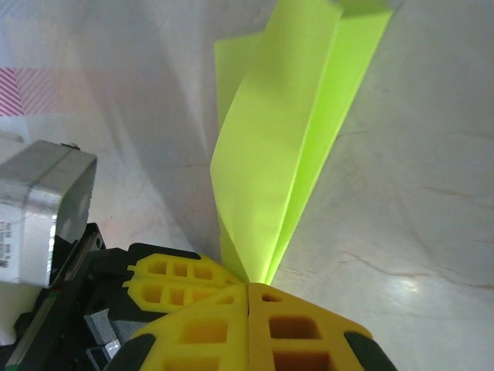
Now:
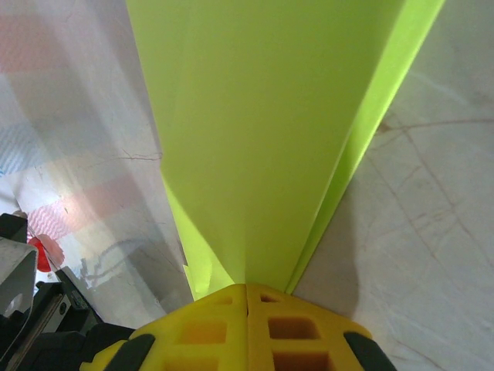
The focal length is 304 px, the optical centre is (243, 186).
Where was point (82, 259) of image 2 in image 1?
hidden
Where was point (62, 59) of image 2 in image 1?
[150, 102]
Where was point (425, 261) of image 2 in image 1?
[350, 199]
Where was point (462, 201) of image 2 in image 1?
[360, 165]
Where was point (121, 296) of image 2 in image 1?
hidden
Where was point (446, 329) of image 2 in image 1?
[361, 235]
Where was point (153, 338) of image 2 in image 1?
on the gripper
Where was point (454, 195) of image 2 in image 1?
[357, 163]
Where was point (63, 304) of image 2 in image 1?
moved
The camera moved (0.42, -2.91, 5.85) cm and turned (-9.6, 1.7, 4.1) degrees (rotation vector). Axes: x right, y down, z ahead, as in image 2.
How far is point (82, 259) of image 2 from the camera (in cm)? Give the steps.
In image 1: hidden, so can't triangulate
Depth ≈ 29.1 cm
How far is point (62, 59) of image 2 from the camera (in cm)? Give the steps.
In image 1: (150, 102)
Lens distortion: small
Corrected for the turn = (150, 102) rotated by (9.6, -1.7, -4.1) degrees = (126, 51)
Parallax in x = 126 − 62 = 64 px
Pixels from centre = 126 − 243 = -117 px
Depth = (focal length × move right − pixels from centre × move ahead) ÷ parallax = (304 × 0.42 − (-117) × 5.85) ÷ 64 = (127.68 − (-684.45)) ÷ 64 = 812.13 ÷ 64 = 12.7 cm
